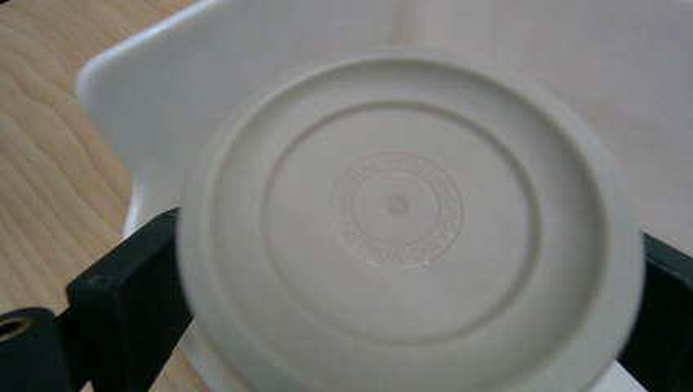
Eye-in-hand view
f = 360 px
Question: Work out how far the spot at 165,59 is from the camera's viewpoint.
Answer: 0.098 meters

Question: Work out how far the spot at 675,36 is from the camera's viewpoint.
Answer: 0.091 meters

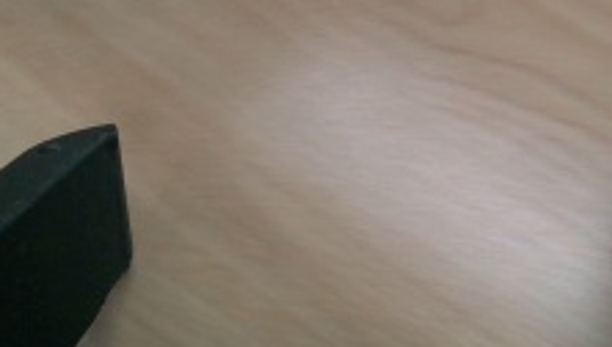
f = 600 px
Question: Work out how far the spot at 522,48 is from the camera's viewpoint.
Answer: 0.109 meters

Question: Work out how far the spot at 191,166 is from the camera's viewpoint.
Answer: 0.107 meters

